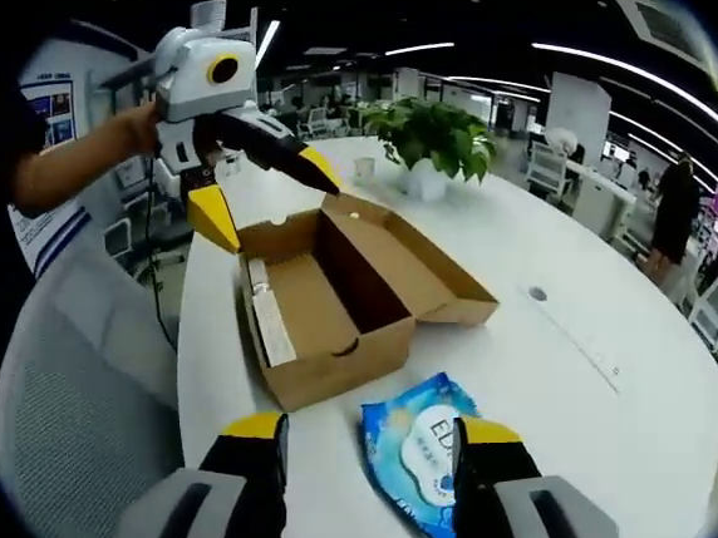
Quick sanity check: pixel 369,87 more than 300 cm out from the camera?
Yes
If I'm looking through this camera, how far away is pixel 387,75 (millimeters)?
5213 mm
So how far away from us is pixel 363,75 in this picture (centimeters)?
518.4 cm
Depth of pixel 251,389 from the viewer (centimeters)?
27.6 cm
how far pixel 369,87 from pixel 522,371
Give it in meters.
6.874 m
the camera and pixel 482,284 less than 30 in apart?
Yes
